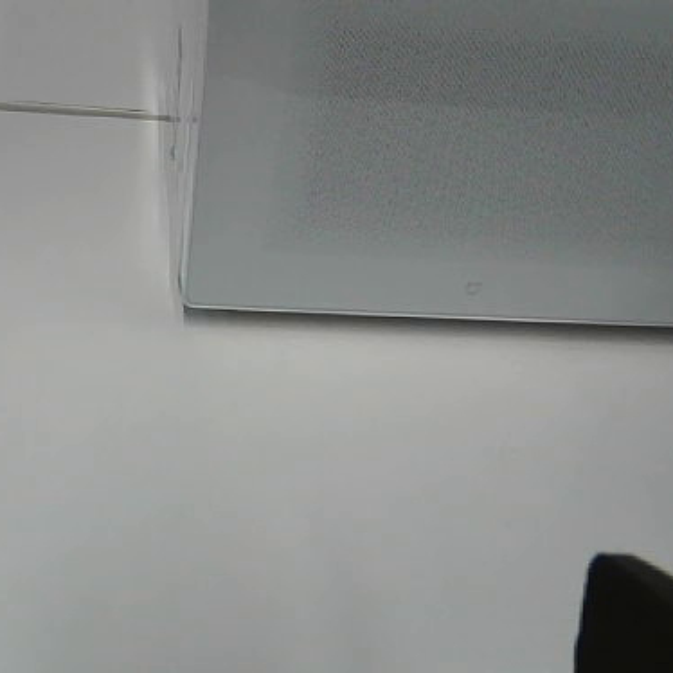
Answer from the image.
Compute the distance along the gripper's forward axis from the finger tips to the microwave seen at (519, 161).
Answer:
36.8 centimeters
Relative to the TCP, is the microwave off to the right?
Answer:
yes
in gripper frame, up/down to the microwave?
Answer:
2.1 centimeters up
